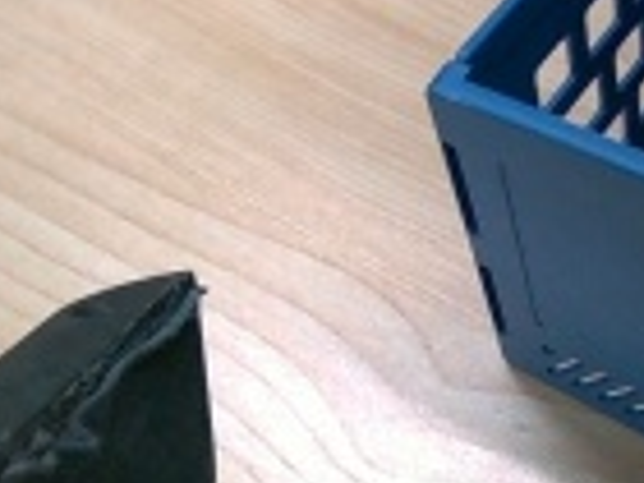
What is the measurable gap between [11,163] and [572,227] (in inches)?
7.82

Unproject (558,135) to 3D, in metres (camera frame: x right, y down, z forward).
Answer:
(0.034, -0.015, 0.140)

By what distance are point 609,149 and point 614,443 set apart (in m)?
0.09

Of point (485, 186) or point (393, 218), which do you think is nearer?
point (485, 186)

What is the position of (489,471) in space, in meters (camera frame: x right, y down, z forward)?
(0.036, 0.049, 0.209)

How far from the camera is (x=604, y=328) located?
0.18 meters

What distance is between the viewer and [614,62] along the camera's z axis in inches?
7.72

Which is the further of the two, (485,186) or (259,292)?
(259,292)

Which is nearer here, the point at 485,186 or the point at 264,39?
the point at 485,186

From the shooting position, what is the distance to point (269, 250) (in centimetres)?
26.3

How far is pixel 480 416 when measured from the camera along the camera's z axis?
218 mm

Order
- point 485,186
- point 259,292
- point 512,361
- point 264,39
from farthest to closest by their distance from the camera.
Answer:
point 264,39 → point 259,292 → point 512,361 → point 485,186

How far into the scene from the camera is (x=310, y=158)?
277 mm

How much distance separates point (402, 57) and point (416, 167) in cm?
4.2

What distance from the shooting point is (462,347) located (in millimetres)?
229

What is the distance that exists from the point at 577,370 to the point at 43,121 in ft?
0.61

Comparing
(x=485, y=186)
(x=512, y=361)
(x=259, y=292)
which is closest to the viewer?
(x=485, y=186)

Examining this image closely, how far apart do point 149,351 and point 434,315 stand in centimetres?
15.8

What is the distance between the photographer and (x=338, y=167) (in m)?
0.27

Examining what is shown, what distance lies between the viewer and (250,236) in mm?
267

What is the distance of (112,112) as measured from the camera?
0.31 meters

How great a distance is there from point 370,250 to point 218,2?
116mm

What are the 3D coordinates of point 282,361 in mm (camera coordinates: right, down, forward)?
(-8, 28, 242)
